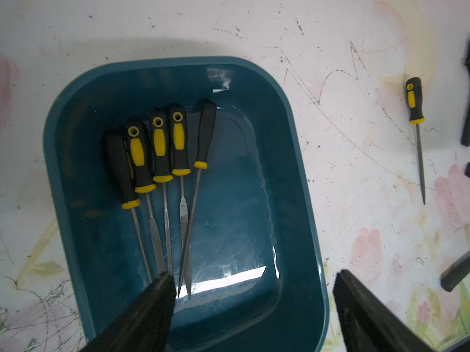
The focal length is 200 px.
- Quick one: lateral offset from the jaws to the storage box located at (70, 197)?
Options: 115mm left | 115mm right
- 115mm left
- Camera-to-storage box located at (70, 197) range?
Options: 217mm | 125mm
- 125mm
